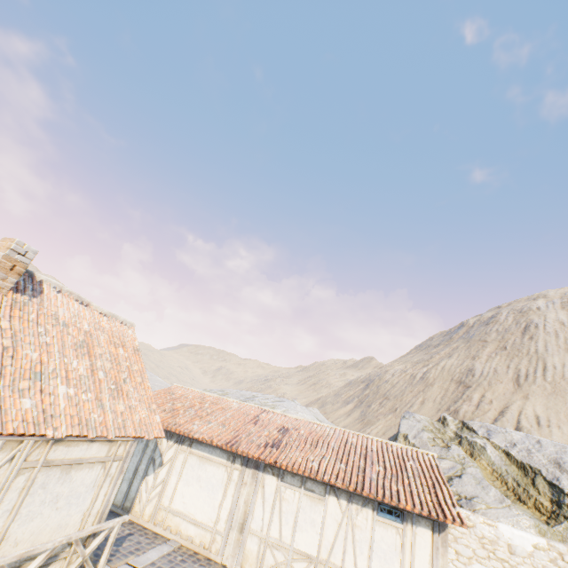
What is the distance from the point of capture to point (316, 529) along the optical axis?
8422mm

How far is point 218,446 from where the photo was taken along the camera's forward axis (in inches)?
399

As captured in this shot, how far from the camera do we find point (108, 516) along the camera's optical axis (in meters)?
9.52

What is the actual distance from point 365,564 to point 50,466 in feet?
27.2

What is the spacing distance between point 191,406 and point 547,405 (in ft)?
143

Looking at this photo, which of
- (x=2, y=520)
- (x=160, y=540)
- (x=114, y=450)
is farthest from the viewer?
(x=160, y=540)

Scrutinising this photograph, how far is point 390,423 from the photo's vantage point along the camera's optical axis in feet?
140

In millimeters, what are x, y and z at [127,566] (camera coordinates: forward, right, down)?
(7195, -3969, 7162)

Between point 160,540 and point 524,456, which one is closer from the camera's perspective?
point 160,540

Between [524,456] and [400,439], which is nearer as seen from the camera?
[524,456]

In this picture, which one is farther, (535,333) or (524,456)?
(535,333)

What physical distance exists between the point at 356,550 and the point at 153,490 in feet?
22.6

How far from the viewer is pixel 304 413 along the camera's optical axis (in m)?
25.6

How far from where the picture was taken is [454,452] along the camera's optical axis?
15.9 metres

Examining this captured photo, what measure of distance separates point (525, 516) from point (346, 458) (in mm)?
8102

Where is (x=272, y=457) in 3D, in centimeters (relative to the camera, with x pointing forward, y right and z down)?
(885, -37, 541)

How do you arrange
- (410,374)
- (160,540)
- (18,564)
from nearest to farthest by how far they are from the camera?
(18,564) → (160,540) → (410,374)

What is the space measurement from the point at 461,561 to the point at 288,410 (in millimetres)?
16128

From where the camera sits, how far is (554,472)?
42.9 ft

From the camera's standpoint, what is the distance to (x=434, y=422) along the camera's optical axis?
1997cm

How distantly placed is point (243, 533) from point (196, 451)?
116 inches

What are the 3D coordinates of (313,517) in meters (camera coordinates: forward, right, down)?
(8.57, 0.90, 7.06)

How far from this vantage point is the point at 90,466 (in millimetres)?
6336
